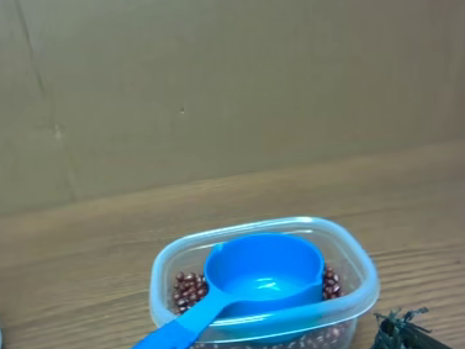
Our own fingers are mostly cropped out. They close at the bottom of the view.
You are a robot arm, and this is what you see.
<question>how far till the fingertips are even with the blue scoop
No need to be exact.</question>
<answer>Roughly 21 centimeters.</answer>
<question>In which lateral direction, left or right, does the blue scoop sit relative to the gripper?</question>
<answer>Right.</answer>
